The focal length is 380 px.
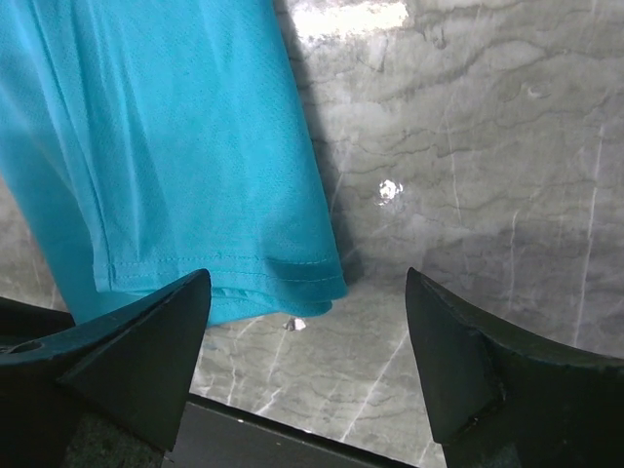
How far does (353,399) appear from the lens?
193 millimetres

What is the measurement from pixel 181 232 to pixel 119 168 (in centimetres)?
4.5

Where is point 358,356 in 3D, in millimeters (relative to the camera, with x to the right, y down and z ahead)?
(18, 59, 182)

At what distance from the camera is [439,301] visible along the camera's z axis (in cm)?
10.6

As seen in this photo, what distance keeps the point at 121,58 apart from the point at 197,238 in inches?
3.51

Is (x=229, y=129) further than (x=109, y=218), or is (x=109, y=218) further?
(x=109, y=218)

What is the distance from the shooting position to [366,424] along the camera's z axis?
19.6 cm

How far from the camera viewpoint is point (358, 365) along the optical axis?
184 millimetres

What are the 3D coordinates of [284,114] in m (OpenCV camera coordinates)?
(-0.014, -0.044, 0.144)

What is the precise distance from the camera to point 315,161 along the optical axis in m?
0.152

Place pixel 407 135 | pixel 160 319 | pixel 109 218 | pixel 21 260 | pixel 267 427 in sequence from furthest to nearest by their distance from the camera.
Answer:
pixel 21 260 → pixel 267 427 → pixel 109 218 → pixel 407 135 → pixel 160 319

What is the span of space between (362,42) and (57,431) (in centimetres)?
13.5

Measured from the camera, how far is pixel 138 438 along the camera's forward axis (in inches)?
3.58

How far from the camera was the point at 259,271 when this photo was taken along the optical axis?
0.563ft

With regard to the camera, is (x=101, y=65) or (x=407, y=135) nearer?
(x=407, y=135)

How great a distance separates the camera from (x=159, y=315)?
4.02 inches
